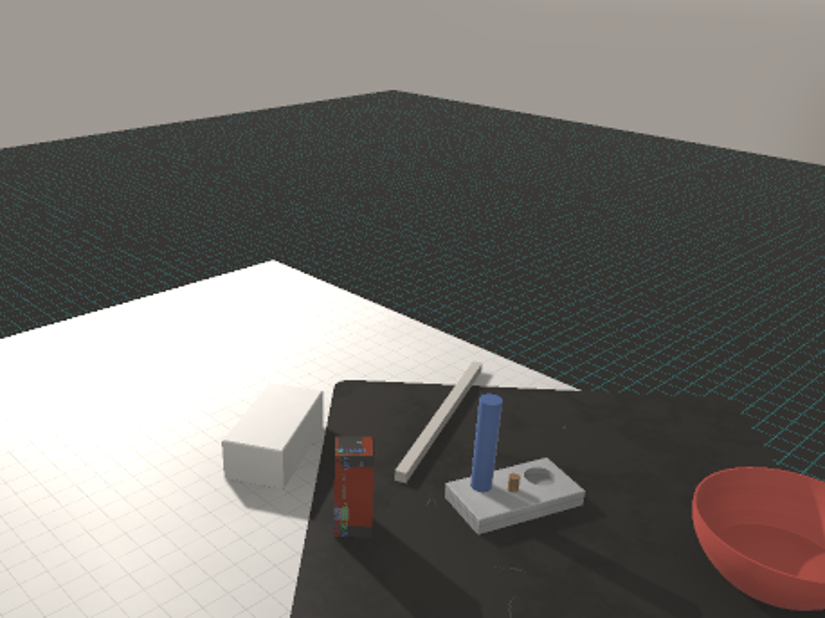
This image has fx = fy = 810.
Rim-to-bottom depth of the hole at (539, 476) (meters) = 0.007
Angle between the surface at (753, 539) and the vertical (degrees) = 90
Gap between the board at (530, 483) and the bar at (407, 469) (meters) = 0.031
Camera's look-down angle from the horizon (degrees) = 23
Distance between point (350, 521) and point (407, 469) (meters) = 0.080
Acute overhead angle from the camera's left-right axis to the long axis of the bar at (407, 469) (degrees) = 70
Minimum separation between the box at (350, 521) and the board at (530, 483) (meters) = 0.058
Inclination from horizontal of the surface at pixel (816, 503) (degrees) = 69
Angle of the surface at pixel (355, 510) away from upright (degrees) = 0
